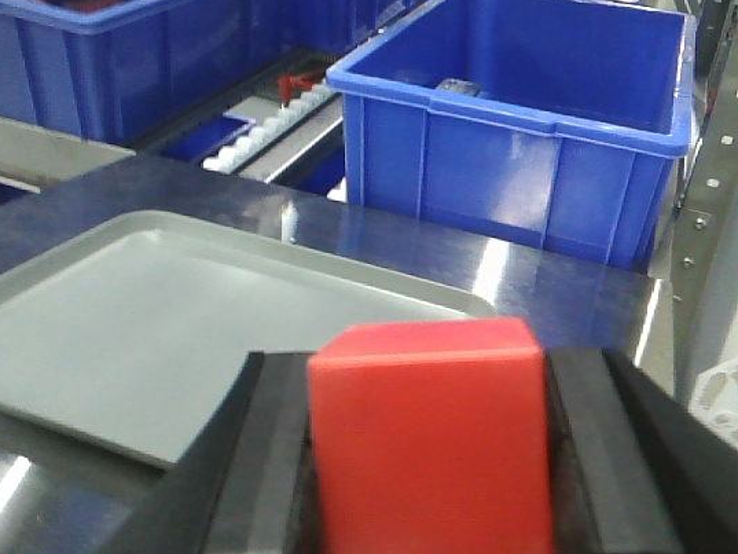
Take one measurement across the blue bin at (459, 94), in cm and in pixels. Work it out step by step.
True span ≈ 36.2 cm
Endpoints: (334, 65), (687, 149)
Span in the image = √((687 - 334)² + (149 - 65)²) = 363 px
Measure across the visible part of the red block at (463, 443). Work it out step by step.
True span ≈ 3.3 cm
Endpoints: (313, 451), (548, 440)
Span in the image = √((548 - 313)² + (451 - 440)²) = 235 px
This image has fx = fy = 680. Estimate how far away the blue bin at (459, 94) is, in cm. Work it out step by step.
Depth = focal length · true span / span in the image = 680 · 36.2 / 363 = 67.8 cm
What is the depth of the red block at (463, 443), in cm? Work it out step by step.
Depth = focal length · true span / span in the image = 680 · 3.3 / 235 = 9.5 cm
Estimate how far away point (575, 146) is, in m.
0.660
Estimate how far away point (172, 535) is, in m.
0.074
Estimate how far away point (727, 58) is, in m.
0.738
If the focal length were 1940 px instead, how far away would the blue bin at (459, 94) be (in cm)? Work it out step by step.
Depth = focal length · true span / span in the image = 1940 · 36.2 / 363 = 193.5 cm
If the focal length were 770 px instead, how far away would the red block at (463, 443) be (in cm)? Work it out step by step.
Depth = focal length · true span / span in the image = 770 · 3.3 / 235 = 10.8 cm
